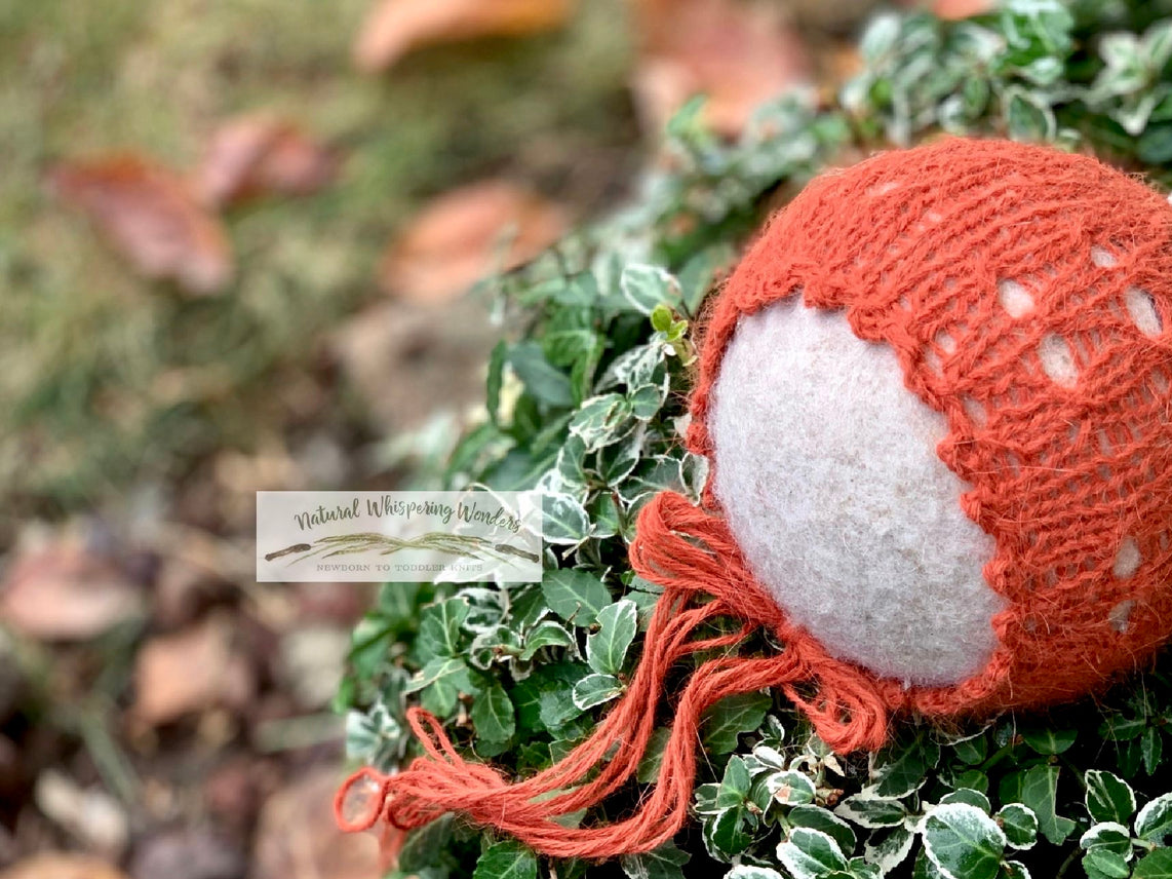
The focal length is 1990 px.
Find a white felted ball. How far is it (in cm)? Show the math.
Pixel: (849, 497)
Edges: (750, 316), (949, 684)
Size in the image = sqrt((949 - 750)^2 + (684 - 316)^2) = 418 px
Actual size: about 8.4 cm
Depth = focal length * actual size / size in the image = 1990 * 8.4 / 418 = 40.0 cm
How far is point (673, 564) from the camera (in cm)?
43.1
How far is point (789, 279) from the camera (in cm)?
41.1
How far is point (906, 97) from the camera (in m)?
0.575
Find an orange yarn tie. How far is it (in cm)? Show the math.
Pixel: (629, 727)
Edges: (344, 829), (798, 629)
Size in the image = sqrt((798 - 344)^2 + (829 - 629)^2) = 496 px
Actual size: about 10.7 cm
Depth = focal length * actual size / size in the image = 1990 * 10.7 / 496 = 42.9 cm
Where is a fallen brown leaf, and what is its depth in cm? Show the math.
Pixel: (469, 239)
Edges: (382, 279), (558, 205)
Size in the image = sqrt((558 - 382)^2 + (279 - 205)^2) = 191 px
Actual size: about 7.9 cm
Depth = focal length * actual size / size in the image = 1990 * 7.9 / 191 = 82.3 cm
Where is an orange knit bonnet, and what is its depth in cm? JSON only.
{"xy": [1033, 451], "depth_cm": 39.0}
